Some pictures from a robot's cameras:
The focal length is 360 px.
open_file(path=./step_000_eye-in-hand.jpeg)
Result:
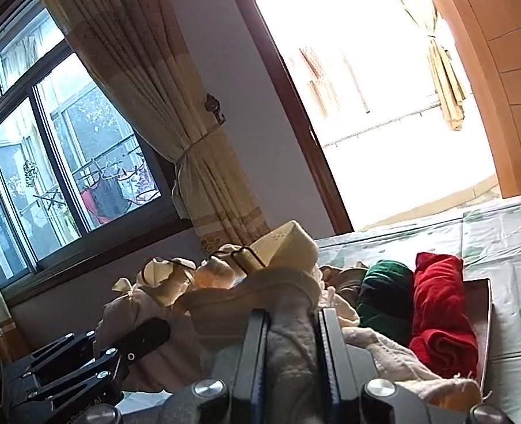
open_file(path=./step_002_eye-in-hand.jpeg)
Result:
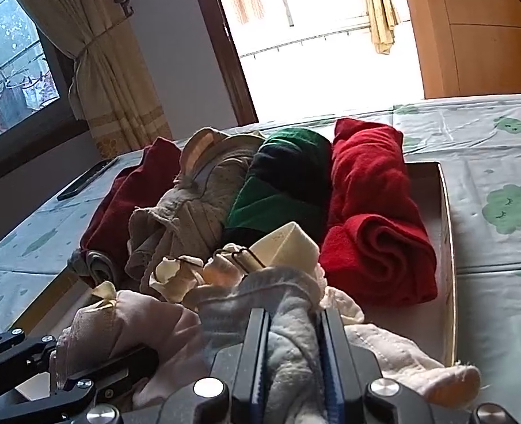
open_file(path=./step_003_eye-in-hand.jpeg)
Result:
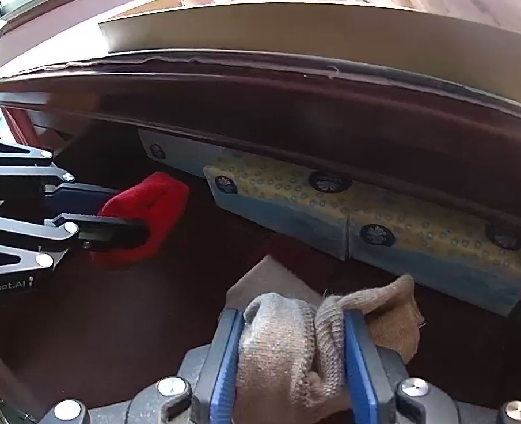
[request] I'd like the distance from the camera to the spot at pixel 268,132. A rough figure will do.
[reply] around 20 cm
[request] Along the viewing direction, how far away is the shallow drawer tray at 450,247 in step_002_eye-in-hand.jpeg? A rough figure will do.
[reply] around 17 cm
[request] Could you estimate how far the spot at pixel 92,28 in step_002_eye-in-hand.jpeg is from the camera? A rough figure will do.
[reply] around 97 cm
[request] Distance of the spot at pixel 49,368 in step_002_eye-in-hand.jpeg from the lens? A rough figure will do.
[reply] around 16 cm
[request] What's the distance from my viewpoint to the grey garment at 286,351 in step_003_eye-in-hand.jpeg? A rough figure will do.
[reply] around 10 cm
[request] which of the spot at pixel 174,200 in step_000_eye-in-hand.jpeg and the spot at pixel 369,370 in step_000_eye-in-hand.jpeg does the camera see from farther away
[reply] the spot at pixel 174,200 in step_000_eye-in-hand.jpeg
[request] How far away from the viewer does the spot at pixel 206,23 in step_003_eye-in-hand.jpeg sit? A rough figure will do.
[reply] around 19 cm
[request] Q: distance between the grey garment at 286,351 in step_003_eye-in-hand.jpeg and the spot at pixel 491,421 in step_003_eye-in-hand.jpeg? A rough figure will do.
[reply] around 6 cm
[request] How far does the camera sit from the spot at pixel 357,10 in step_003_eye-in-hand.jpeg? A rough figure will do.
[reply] around 13 cm
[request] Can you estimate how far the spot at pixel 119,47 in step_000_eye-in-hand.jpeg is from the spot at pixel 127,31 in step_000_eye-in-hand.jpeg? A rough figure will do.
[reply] around 7 cm
